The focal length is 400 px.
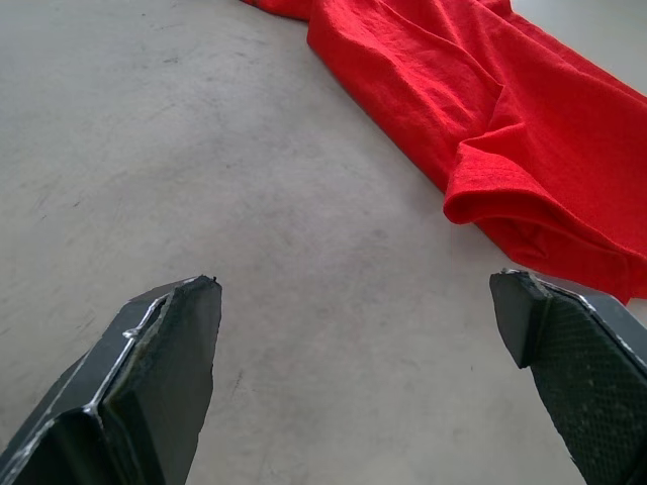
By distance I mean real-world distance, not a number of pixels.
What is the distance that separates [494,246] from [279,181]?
11.3 centimetres

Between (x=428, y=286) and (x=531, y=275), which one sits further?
(x=428, y=286)

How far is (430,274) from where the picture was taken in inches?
7.31

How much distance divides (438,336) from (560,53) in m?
0.268

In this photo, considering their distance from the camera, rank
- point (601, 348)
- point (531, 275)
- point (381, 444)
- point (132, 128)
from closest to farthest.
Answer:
point (601, 348)
point (531, 275)
point (381, 444)
point (132, 128)

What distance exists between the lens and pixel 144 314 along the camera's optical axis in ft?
0.233

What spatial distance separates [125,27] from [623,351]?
28.5 cm

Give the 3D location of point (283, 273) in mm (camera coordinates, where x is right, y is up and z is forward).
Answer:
(-18, -15, 173)

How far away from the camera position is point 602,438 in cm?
6.4

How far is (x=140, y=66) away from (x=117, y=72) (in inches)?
0.50

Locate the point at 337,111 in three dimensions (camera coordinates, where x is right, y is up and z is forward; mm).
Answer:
(8, 76, 234)

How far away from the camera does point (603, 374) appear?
0.207 feet

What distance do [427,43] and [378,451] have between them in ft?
0.834

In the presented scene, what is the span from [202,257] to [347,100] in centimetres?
13.4

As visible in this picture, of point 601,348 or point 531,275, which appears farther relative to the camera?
point 531,275

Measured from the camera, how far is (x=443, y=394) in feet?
0.508

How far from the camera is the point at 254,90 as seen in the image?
0.753ft

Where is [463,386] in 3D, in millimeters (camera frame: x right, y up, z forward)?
(56, -59, 157)

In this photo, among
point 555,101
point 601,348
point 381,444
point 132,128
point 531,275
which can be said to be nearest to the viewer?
point 601,348

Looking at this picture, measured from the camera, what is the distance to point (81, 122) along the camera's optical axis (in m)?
0.195

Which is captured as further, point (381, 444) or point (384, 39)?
point (384, 39)

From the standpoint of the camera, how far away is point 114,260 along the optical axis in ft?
0.530

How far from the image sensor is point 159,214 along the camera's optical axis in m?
0.176
